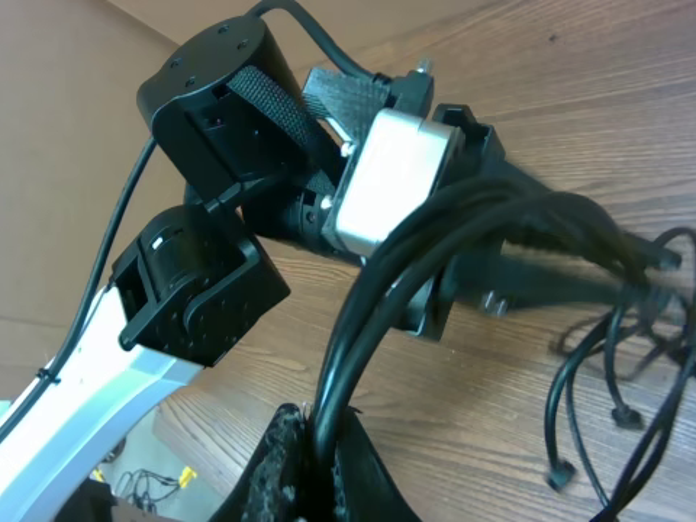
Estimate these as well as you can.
Guess how far the surface at (31, 238) is from the lens. 875 mm
Where along the depth axis is the surface at (152, 293), counting from the camera? 236 mm
Compute the depth of the surface at (464, 160) in camera coordinates. 195 mm
What's the distance from my viewpoint to the surface at (239, 297)? 242 mm
